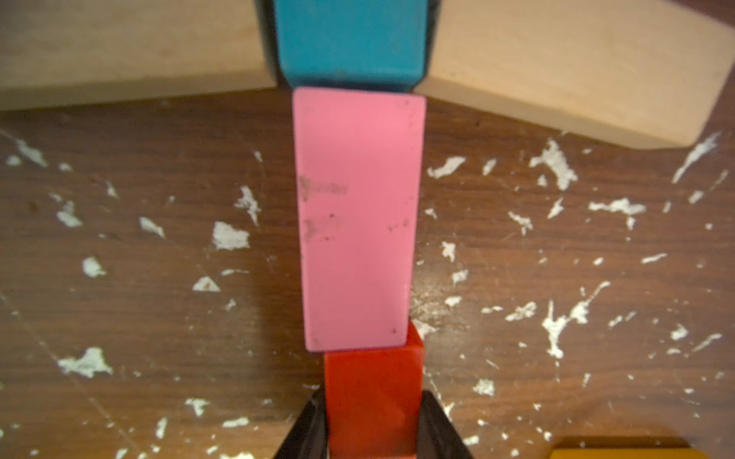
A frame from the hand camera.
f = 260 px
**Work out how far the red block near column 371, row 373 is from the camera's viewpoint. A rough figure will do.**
74 mm

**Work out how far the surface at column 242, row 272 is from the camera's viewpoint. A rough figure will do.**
76 mm

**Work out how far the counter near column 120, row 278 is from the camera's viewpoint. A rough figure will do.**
73 mm

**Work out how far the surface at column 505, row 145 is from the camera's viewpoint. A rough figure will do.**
75 mm

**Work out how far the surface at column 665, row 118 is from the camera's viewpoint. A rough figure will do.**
65 mm

